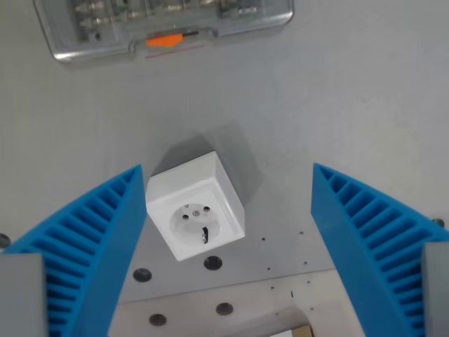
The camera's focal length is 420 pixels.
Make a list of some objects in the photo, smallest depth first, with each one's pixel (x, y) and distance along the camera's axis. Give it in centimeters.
- clear plastic case: [73, 29], 29.3 cm
- white power socket: [194, 205], 33.6 cm

